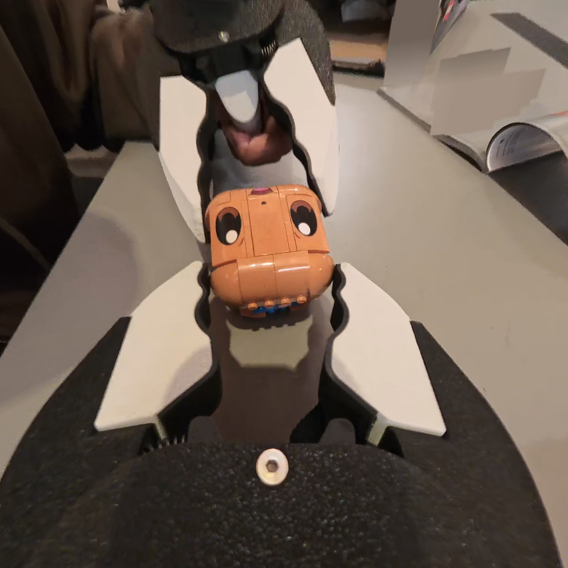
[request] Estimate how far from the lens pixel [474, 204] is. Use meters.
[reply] ~0.237 meters
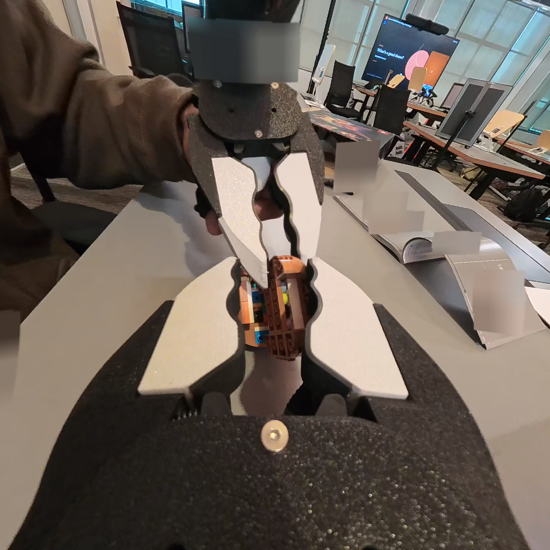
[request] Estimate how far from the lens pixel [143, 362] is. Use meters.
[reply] ~0.069 meters
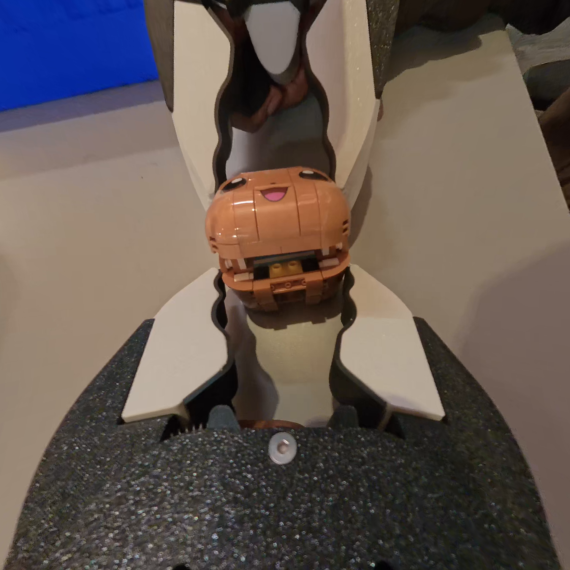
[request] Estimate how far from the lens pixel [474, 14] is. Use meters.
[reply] ~0.201 meters
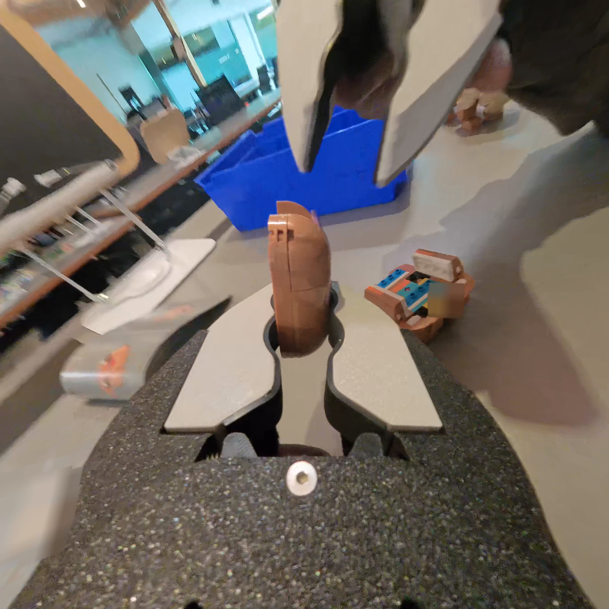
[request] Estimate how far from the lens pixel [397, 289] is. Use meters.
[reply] ~0.198 meters
